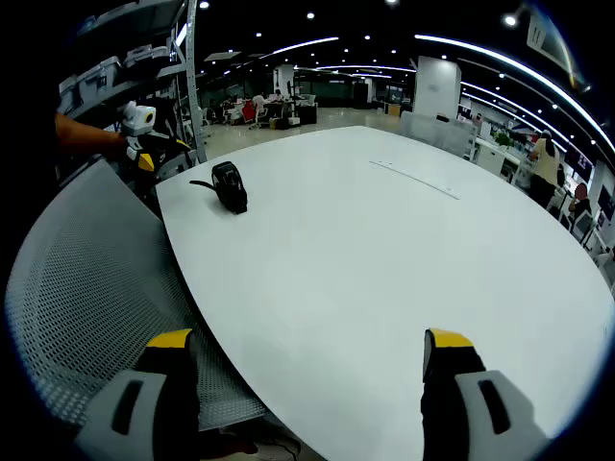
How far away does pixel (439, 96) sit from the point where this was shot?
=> Roughly 3.379 m
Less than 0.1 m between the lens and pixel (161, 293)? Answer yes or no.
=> No
